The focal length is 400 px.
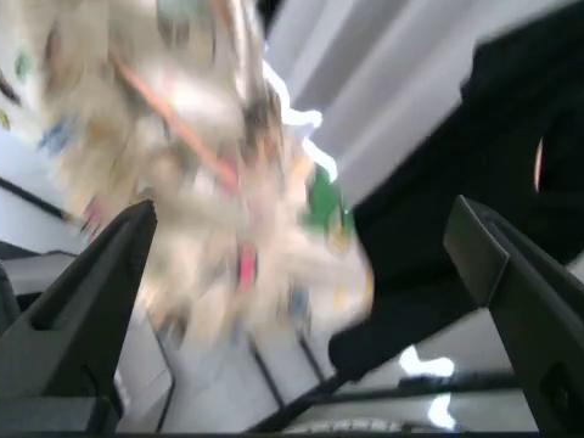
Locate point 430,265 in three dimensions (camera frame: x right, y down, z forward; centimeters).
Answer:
(14.4, 4.9, 41.7)

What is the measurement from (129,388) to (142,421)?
65mm

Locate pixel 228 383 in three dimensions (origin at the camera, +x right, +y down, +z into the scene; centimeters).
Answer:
(-17.0, 43.8, 103.6)

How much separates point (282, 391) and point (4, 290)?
0.866 metres

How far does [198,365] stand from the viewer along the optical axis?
3.388 ft

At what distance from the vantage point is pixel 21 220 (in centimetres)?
99.5

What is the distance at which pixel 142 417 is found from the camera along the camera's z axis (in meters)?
0.719

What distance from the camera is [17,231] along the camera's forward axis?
0.982 metres

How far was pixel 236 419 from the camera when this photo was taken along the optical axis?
39.75 inches

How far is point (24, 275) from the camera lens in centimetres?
73.9

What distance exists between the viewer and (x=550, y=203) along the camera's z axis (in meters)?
0.340

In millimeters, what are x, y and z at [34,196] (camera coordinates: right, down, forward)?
(-702, -62, 1034)

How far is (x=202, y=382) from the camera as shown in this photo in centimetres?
101.9

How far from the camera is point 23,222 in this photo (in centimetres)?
99.7

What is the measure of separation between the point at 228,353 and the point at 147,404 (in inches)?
13.94
